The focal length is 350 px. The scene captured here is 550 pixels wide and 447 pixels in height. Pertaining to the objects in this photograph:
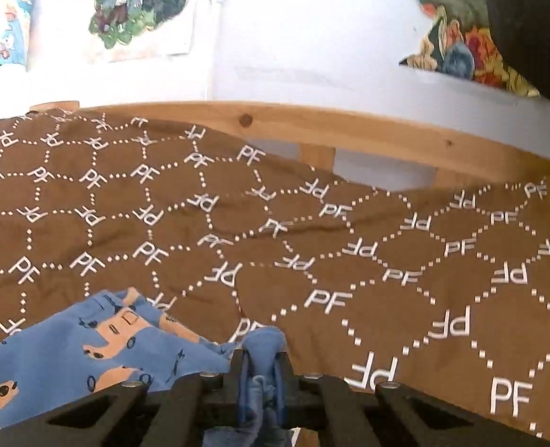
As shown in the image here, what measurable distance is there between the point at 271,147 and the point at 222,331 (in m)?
0.31

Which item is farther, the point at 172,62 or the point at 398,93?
the point at 172,62

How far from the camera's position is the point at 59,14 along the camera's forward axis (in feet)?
2.08

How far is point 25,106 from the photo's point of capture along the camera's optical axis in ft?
2.41

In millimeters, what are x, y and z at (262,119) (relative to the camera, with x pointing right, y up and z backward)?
(-17, 155, -513)

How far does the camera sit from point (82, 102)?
676 millimetres

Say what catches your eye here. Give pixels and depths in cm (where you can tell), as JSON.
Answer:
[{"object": "pants", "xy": [76, 351]}, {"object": "wooden bed rail", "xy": [352, 132], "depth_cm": 48.1}]

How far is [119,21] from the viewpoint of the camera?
601mm

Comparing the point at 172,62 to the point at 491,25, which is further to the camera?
the point at 172,62

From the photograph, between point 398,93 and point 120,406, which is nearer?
point 120,406

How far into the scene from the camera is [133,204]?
436 mm

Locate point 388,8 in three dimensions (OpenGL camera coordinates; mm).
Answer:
(180, 349, -474)

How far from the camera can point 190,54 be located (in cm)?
58.5

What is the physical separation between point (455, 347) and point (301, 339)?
0.12 meters

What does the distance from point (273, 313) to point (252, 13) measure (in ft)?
1.66

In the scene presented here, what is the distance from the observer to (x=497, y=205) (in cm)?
36.4

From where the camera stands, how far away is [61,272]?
1.078ft

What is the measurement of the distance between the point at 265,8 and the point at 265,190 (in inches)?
12.97
